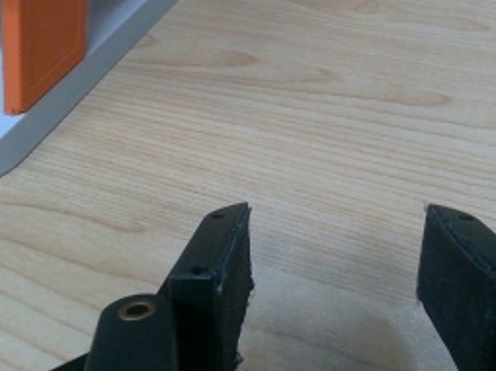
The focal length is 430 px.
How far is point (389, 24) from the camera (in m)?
0.202
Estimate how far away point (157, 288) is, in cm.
12.6
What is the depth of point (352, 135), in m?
0.161
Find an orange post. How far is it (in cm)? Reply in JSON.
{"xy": [43, 10], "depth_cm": 14.4}
